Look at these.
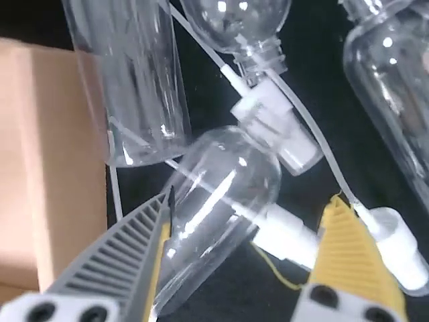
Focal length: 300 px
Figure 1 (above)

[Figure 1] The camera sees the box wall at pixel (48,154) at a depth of 5.5 inches.
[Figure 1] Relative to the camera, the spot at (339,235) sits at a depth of 4.2 inches.
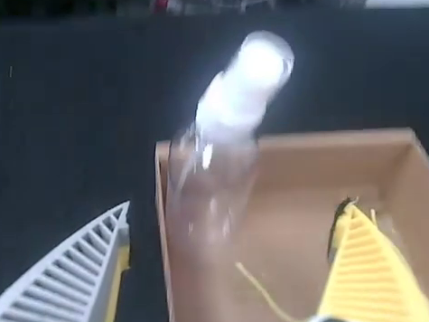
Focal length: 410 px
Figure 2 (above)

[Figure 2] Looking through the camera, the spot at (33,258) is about 9.2 inches away.
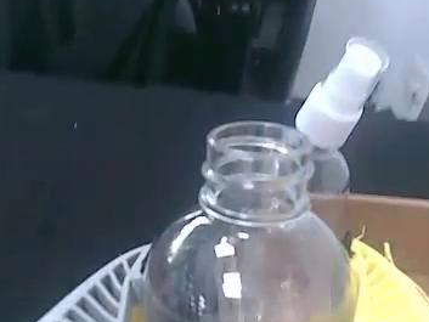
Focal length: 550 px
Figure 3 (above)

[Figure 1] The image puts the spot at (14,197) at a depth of 8.2 inches.
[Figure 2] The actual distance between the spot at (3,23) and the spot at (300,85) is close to 10.5 inches.
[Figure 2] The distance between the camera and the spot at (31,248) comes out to 9.3 inches.
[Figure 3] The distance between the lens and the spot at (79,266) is 12.2 inches.
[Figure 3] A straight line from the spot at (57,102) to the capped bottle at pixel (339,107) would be 12.2 inches long.
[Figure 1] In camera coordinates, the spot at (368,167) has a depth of 6.1 inches.
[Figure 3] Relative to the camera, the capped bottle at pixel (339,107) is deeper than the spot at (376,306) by 4.3 inches.
